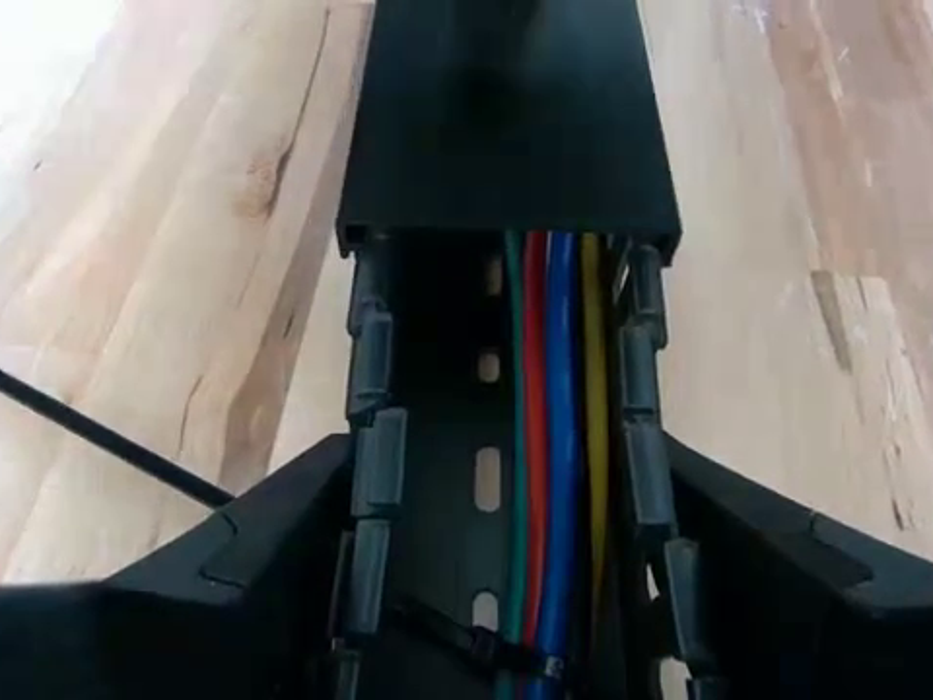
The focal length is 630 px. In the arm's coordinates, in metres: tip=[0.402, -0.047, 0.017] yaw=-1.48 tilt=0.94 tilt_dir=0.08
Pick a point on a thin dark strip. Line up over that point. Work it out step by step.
Thin dark strip: pixel (457, 632)
Spot straight below the gripper: (500, 466)
Offset right in the picture ≈ -0.008 m
Offset up in the picture ≈ -0.028 m
Picture right, in the arm's axes = (cos(yaw), sin(yaw)) = (cos(-1.48), sin(-1.48)) = (0.091, -0.996)
Picture up, in the arm's axes = (-sin(yaw), cos(yaw)) = (0.996, 0.091)
Move = offset right * picture right + offset up * picture up = -0.008 * (0.091, -0.996) + (-0.028) * (0.996, 0.091) = (-0.029, 0.005) m
Target = tip + move = (0.402, -0.047) + (-0.029, 0.005) = (0.373, -0.042) m
Length of the move = sqrt((-0.029)^2 + 0.005^2) = 0.029 m
Lined up before the move (within 0.02 m)? 0.029 >= 0.02, so no
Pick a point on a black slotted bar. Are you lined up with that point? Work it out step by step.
Black slotted bar: pixel (448, 432)
Spot straight below the gripper: (500, 466)
Offset right in the picture ≈ -0.010 m
Offset up in the picture ≈ 0.001 m
Picture right, in the arm's axes = (cos(yaw), sin(yaw)) = (cos(-1.48), sin(-1.48)) = (0.091, -0.996)
Picture up, in the arm's axes = (-sin(yaw), cos(yaw)) = (0.996, 0.091)
Move = offset right * picture right + offset up * picture up = -0.010 * (0.091, -0.996) + 0.001 * (0.996, 0.091) = (0.000, 0.010) m
Target = tip + move = (0.402, -0.047) + (0.000, 0.010) = (0.402, -0.037) m
Length of the move = sqrt(0.000^2 + 0.010^2) = 0.010 m
Lined up (within 0.02 m)? 0.010 < 0.02, so yes
